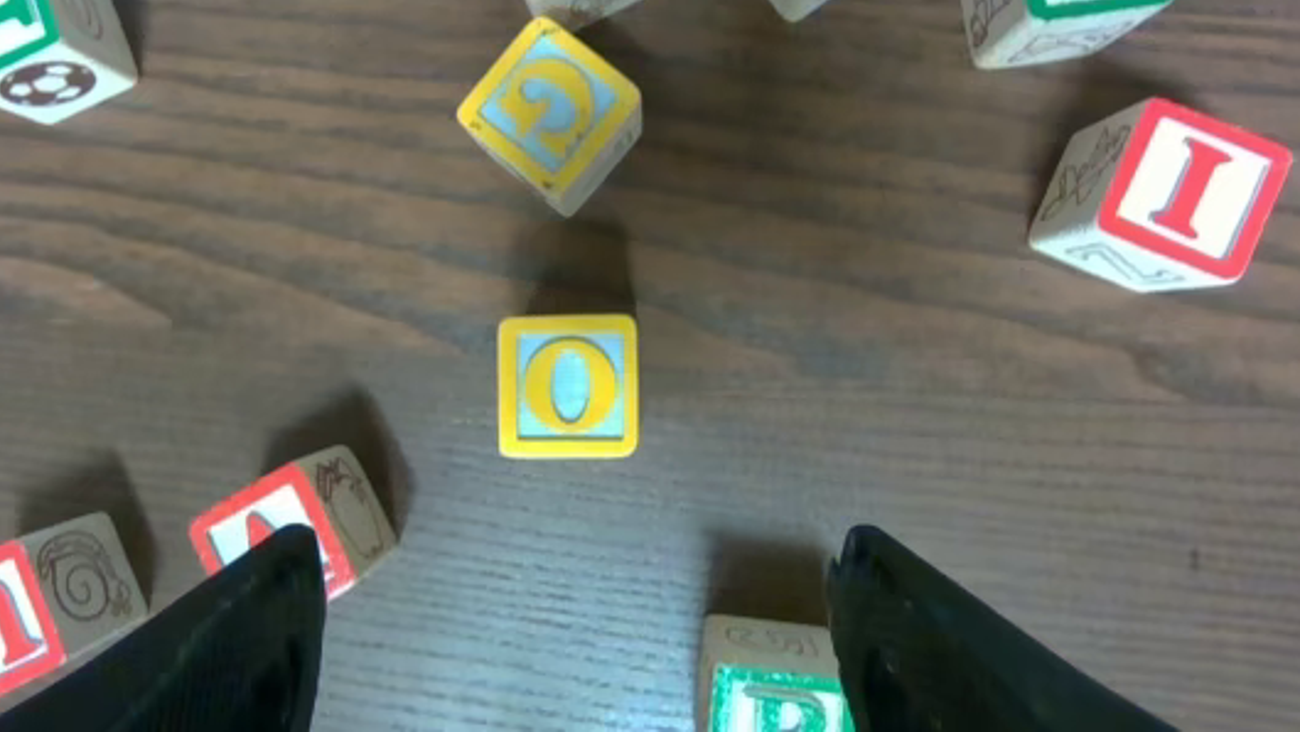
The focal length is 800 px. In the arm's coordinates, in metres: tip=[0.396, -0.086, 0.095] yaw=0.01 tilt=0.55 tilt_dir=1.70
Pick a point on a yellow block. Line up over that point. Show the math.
Yellow block: at (583, 428)
Spot straight below the gripper: (596, 464)
Error right in the picture: about -0.002 m
Error up in the picture: about 0.011 m
Picture right, in the arm's axes = (cos(yaw), sin(yaw)) = (cos(0.01), sin(0.01)) = (1.000, 0.010)
Picture up, in the arm's axes = (-sin(yaw), cos(yaw)) = (-0.010, 1.000)
Move = error right * picture right + error up * picture up = -0.002 * (1.000, 0.010) + 0.011 * (-0.010, 1.000) = (-0.002, 0.011) m
New position = tip + move = (0.396, -0.086) + (-0.002, 0.011) = (0.394, -0.075) m
Distance to move = sqrt((-0.002)^2 + 0.011^2) = 0.011 m
Lined up to begin with (within 0.02 m)? 0.011 < 0.02, so yes
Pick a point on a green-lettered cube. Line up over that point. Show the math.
Green-lettered cube: at (770, 691)
Spot straight below the gripper: (596, 464)
Error right in the picture: about 0.037 m
Error up in the picture: about -0.041 m
Picture right, in the arm's axes = (cos(yaw), sin(yaw)) = (cos(0.01), sin(0.01)) = (1.000, 0.010)
Picture up, in the arm's axes = (-sin(yaw), cos(yaw)) = (-0.010, 1.000)
Move = error right * picture right + error up * picture up = 0.037 * (1.000, 0.010) + (-0.041) * (-0.010, 1.000) = (0.037, -0.041) m
New position = tip + move = (0.396, -0.086) + (0.037, -0.041) = (0.433, -0.127) m
Distance to move = sqrt(0.037^2 + (-0.041)^2) = 0.055 m
Lined up to begin with (within 0.02 m)? 0.055 >= 0.02, so no
